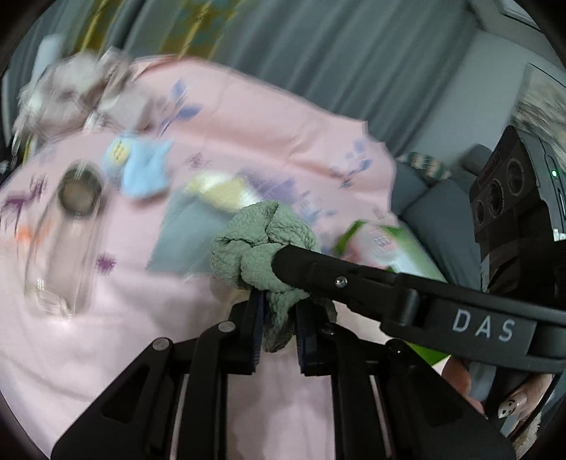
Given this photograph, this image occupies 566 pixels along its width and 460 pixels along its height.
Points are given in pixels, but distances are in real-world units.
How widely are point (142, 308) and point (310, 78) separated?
1132 millimetres

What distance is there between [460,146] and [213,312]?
1.61 metres

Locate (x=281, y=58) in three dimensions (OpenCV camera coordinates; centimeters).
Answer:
(-0.9, -79.7, 76.5)

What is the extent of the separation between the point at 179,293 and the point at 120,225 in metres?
0.12

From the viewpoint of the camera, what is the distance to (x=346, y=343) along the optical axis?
66 millimetres

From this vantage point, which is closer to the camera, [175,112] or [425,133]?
[175,112]

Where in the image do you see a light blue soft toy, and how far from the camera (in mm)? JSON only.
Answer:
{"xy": [142, 166], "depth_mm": 228}

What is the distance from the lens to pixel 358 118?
1.09m

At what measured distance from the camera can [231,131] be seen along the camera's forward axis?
20.49 inches

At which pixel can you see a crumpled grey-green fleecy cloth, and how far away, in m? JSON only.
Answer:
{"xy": [262, 245], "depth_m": 0.106}

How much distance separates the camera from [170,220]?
22.6 cm

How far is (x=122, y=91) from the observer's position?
306 millimetres

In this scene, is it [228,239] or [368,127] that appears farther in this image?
[368,127]

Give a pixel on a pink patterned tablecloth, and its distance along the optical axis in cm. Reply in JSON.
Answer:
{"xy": [276, 116], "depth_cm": 55.0}

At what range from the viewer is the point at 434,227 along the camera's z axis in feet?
2.51

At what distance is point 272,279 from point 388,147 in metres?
1.56

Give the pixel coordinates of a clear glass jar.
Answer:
[67, 240]

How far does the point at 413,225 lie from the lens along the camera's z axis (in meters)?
0.85

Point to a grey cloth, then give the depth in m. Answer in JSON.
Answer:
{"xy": [183, 233], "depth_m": 0.224}

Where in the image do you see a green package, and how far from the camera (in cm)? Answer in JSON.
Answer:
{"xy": [385, 245], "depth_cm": 25.3}

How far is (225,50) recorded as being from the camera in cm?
68.0

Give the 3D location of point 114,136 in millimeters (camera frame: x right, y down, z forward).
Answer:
(-355, -198, 319)

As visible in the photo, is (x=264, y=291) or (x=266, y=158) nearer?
(x=264, y=291)
